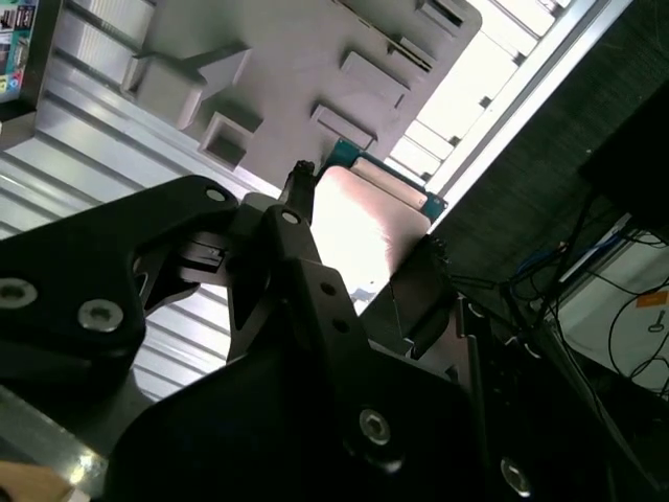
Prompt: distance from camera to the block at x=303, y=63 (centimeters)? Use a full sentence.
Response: Measured from the camera, the block at x=303, y=63 is 33.1 cm away.

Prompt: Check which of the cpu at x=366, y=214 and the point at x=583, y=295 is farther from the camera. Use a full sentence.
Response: Of the two, the cpu at x=366, y=214 and the point at x=583, y=295, the farther is the point at x=583, y=295.

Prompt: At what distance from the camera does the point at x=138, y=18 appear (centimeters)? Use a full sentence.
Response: In this image, the depth of the point at x=138, y=18 is roughly 32.5 cm.

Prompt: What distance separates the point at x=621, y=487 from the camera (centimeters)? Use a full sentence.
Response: Measured from the camera, the point at x=621, y=487 is 7.7 cm away.

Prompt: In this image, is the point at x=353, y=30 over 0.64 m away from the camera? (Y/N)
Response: N

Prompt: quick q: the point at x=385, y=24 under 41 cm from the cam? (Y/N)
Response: Y

